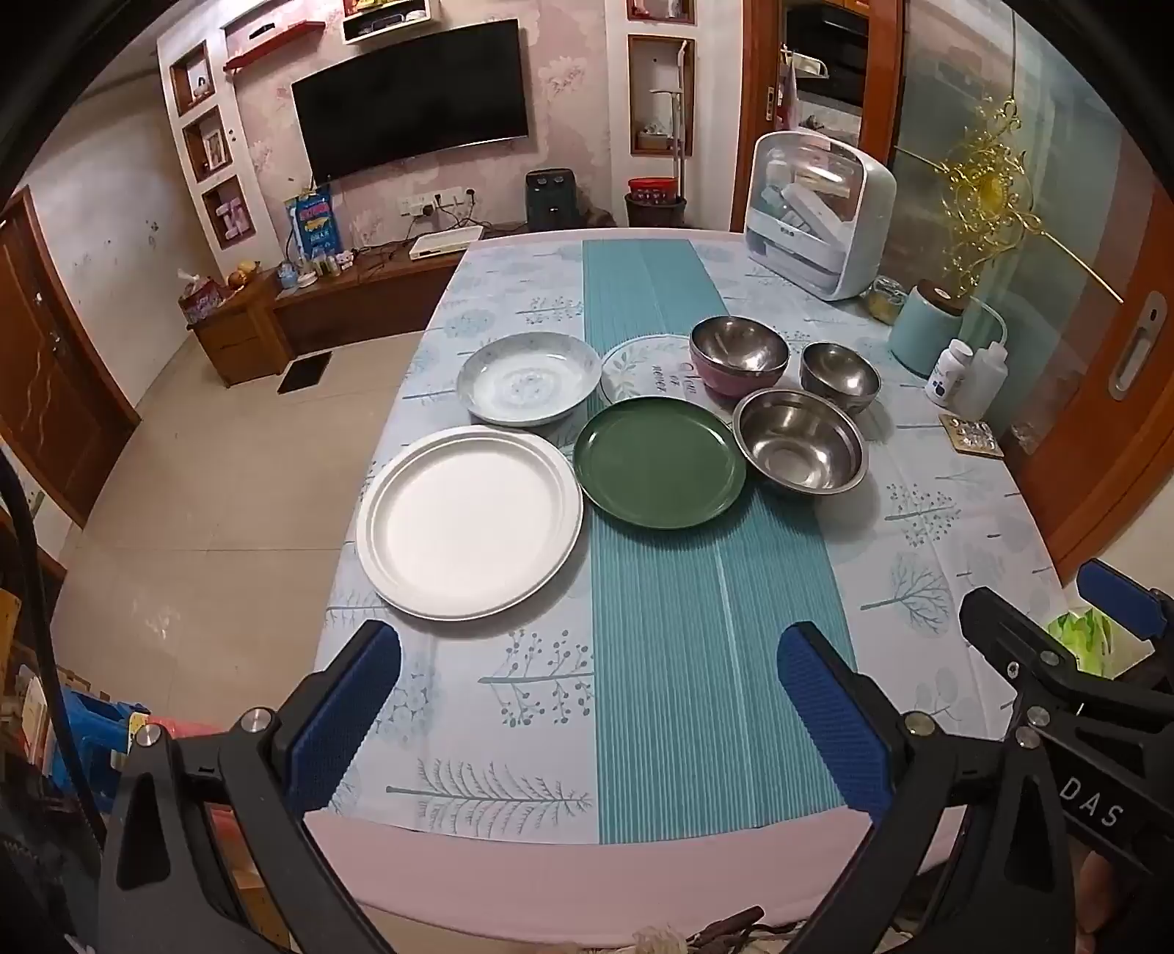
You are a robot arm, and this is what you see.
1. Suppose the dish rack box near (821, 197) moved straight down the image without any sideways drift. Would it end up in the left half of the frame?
no
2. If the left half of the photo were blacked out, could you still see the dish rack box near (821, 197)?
yes
